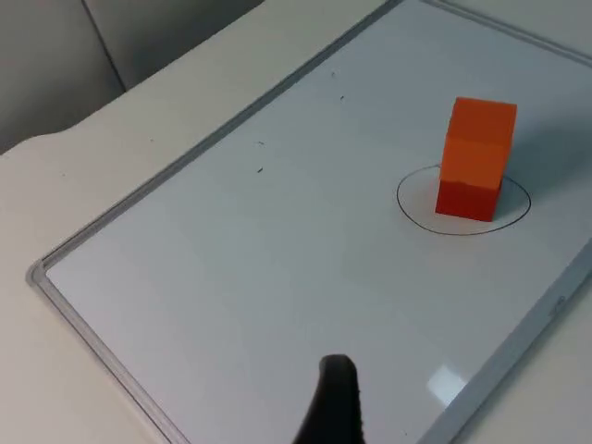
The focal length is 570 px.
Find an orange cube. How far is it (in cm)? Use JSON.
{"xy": [479, 133], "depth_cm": 45.3}
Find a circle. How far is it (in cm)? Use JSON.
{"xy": [416, 194], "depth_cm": 55.3}
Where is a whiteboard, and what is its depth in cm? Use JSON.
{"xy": [274, 256], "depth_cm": 53.3}
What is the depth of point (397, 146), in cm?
59.6
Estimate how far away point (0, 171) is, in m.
0.670
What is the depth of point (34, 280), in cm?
55.6
